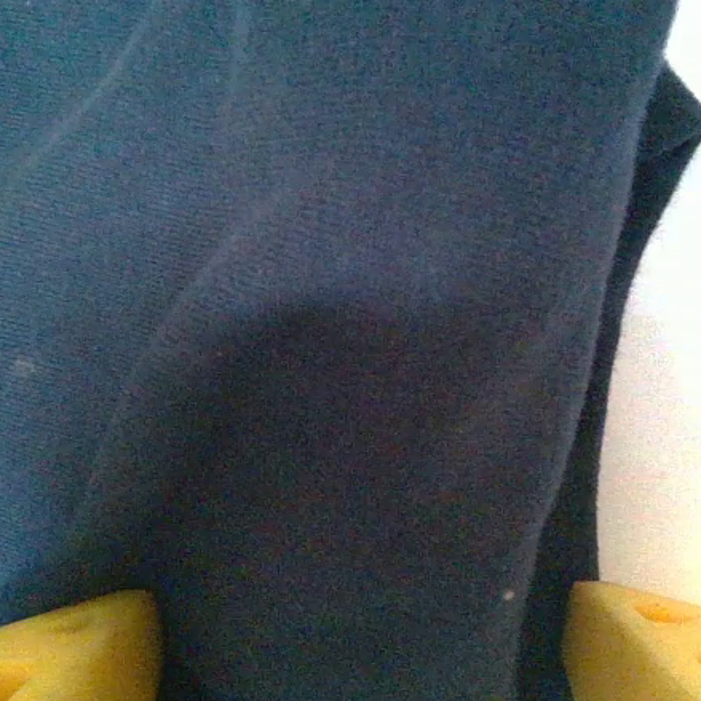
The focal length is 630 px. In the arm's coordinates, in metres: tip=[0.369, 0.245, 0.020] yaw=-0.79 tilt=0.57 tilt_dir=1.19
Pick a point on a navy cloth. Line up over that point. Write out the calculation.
Navy cloth: pixel (106, 355)
Where the gripper would land: (363, 622)
Gap right in the picture ≈ -0.037 m
Gap up in the picture ≈ 0.041 m
Picture right, in the arm's axes = (cos(yaw), sin(yaw)) = (cos(-0.79), sin(-0.79)) = (0.704, -0.710)
Picture up, in the arm's axes = (-sin(yaw), cos(yaw)) = (0.710, 0.704)
Move = gap right × picture right + gap up × picture up = -0.037 × (0.704, -0.710) + 0.041 × (0.710, 0.704) = (0.003, 0.055) m
New position = tip + move = (0.369, 0.245) + (0.003, 0.055) = (0.372, 0.300) m
Distance to move = √(0.003² + 0.055²) = 0.055 m
Lined up before the move (within 0.02 m)? 0.055 ≥ 0.02, so no
